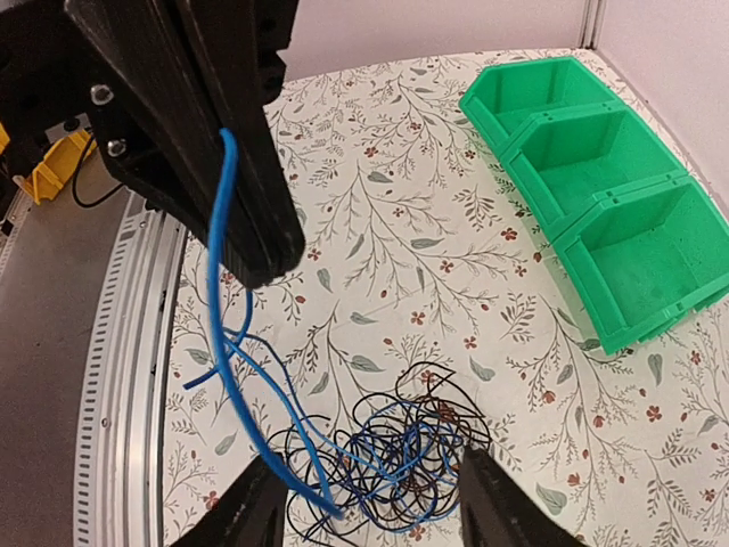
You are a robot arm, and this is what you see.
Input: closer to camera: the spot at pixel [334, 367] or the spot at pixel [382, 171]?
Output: The spot at pixel [334, 367].
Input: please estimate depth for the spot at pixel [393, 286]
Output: 382 mm.
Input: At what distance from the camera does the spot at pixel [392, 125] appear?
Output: 510 mm.
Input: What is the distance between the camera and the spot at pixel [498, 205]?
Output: 414 mm.
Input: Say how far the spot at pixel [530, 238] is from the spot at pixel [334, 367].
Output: 240 mm.
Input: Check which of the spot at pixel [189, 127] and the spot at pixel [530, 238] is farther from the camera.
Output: The spot at pixel [530, 238].
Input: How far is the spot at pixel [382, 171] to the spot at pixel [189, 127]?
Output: 413 mm.
